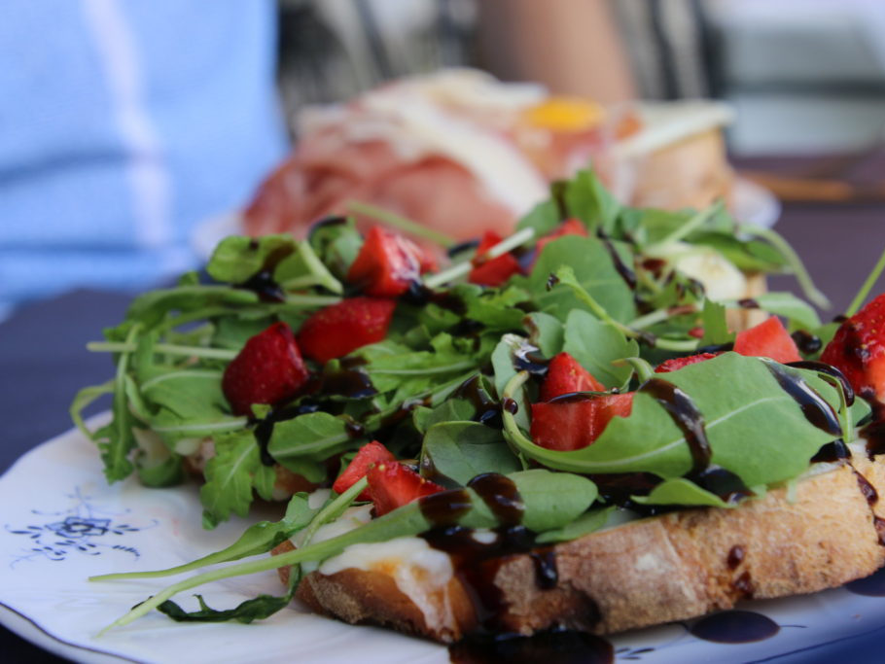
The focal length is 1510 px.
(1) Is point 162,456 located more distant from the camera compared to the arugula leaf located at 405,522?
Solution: yes
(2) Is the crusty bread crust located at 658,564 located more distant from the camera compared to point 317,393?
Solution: no
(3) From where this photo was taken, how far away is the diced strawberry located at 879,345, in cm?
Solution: about 34.4 centimetres
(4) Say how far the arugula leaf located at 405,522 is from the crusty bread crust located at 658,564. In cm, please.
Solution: about 5.2 centimetres
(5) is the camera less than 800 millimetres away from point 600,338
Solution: yes
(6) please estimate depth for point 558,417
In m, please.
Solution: about 0.321 metres
